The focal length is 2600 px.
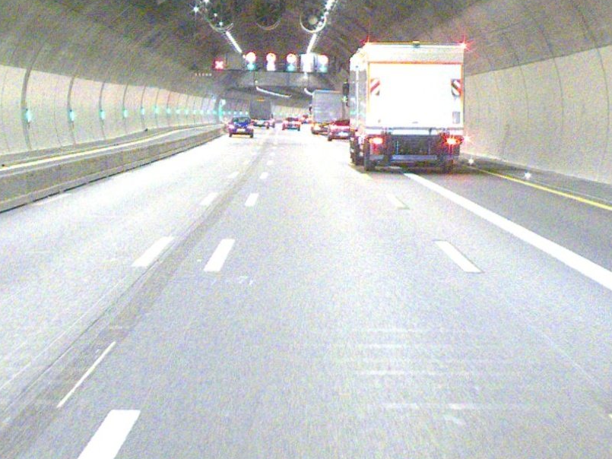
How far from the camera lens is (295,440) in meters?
12.3

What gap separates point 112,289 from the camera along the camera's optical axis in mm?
22236

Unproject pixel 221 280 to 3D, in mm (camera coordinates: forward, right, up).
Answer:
(23641, -765, -456)

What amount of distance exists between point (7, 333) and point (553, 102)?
60.3 metres

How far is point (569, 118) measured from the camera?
236ft

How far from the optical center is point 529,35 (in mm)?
77660

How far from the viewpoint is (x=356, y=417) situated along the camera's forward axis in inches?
532

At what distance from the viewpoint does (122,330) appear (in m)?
18.1

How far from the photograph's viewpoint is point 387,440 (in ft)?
40.3

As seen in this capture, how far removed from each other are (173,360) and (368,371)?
130cm

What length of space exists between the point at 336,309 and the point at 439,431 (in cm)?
789

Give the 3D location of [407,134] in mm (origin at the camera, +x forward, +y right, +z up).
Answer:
(66829, 2597, 2414)

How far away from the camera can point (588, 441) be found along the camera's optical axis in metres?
12.5

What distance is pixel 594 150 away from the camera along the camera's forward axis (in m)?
65.0

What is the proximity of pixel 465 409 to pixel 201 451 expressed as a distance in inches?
84.2

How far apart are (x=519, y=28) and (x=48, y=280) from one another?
5702 cm

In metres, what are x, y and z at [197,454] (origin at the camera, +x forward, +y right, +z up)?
(11.91, -0.49, -1.01)
